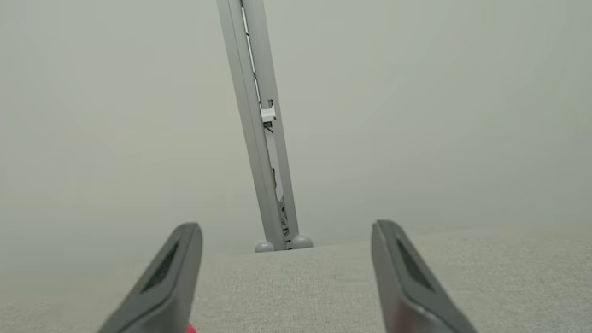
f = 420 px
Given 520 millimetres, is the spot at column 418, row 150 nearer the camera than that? No
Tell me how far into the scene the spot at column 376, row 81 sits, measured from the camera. About 707 millimetres
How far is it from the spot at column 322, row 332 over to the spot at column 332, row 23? About 509 millimetres
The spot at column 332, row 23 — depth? About 686 millimetres
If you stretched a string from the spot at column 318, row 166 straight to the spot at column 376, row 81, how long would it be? About 174 millimetres
